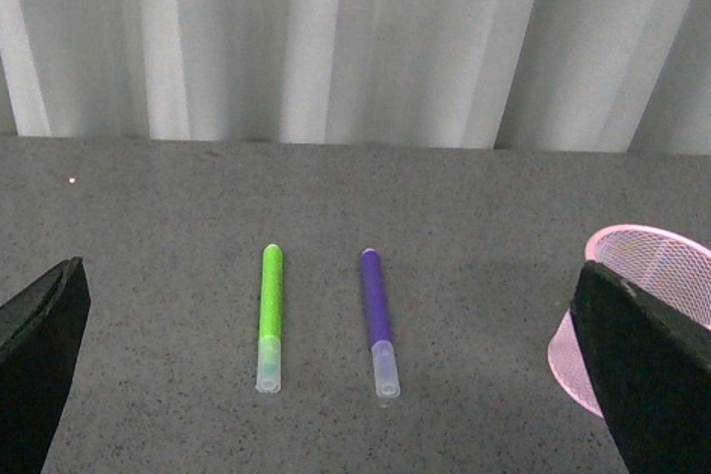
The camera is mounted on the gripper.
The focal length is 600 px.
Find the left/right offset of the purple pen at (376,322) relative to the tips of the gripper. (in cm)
Centering the tool tip on the purple pen at (376,322) calls for a sideways translation of 6.9 centimeters right.
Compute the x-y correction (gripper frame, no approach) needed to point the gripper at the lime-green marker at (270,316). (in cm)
The in-plane displacement from the gripper axis to the lime-green marker at (270,316) amounts to 0.8 centimeters left and 24.7 centimeters down.
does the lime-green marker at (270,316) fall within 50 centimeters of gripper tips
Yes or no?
Yes
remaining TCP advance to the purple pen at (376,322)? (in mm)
Along the gripper's pointing direction, the purple pen at (376,322) lies ahead of the fingertips by 241 millimeters.
